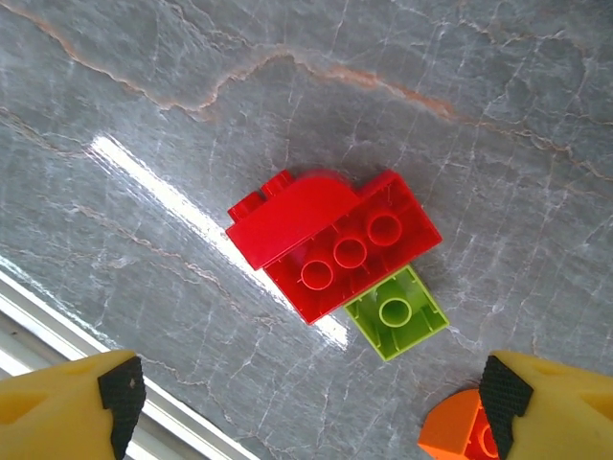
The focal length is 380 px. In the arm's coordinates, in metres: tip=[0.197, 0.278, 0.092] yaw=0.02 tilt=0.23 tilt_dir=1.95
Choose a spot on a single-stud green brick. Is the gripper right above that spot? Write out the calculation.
Single-stud green brick: at (396, 313)
Where the gripper would land: (323, 280)
Error right in the picture ≈ 0.030 m
Error up in the picture ≈ -0.016 m
Picture right, in the arm's axes = (cos(yaw), sin(yaw)) = (cos(0.02), sin(0.02)) = (1.000, 0.020)
Picture up, in the arm's axes = (-sin(yaw), cos(yaw)) = (-0.020, 1.000)
Move = error right × picture right + error up × picture up = 0.030 × (1.000, 0.020) + (-0.016) × (-0.020, 1.000) = (0.030, -0.015) m
Goal = tip + move = (0.197, 0.278) + (0.030, -0.015) = (0.227, 0.263) m
Length of the move = √(0.030² + (-0.015)²) = 0.034 m
Lined up (within 0.02 m)? 0.034 ≥ 0.02, so no
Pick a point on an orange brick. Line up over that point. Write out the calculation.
Orange brick: at (455, 436)
Where the gripper would land: (323, 280)
Error right in the picture ≈ 0.059 m
Error up in the picture ≈ -0.073 m
Picture right, in the arm's axes = (cos(yaw), sin(yaw)) = (cos(0.02), sin(0.02)) = (1.000, 0.020)
Picture up, in the arm's axes = (-sin(yaw), cos(yaw)) = (-0.020, 1.000)
Move = error right × picture right + error up × picture up = 0.059 × (1.000, 0.020) + (-0.073) × (-0.020, 1.000) = (0.060, -0.072) m
Goal = tip + move = (0.197, 0.278) + (0.060, -0.072) = (0.257, 0.206) m
Length of the move = √(0.060² + (-0.072)²) = 0.094 m
Lined up to begin with (within 0.02 m)? 0.094 ≥ 0.02, so no
